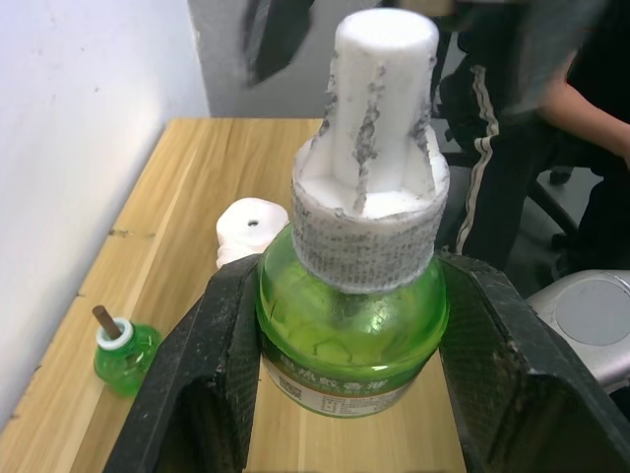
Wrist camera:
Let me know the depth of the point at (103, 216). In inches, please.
15.0 inches.
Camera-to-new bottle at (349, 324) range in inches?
2.7 inches.
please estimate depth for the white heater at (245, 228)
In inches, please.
13.2 inches.
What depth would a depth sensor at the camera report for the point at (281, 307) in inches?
2.9 inches.
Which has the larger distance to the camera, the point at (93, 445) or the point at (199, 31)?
The point at (199, 31).
